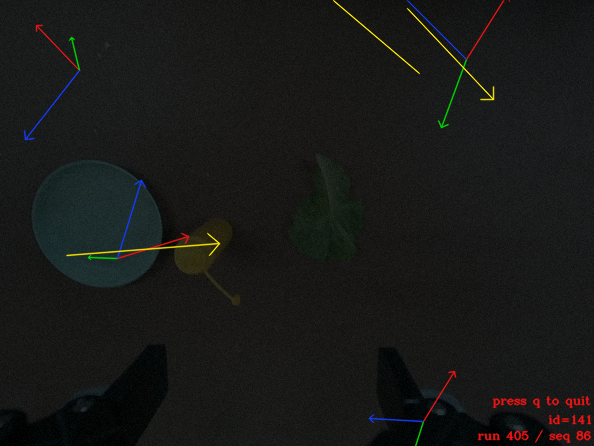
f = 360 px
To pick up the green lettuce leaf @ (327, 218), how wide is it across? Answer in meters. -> 0.107 meters
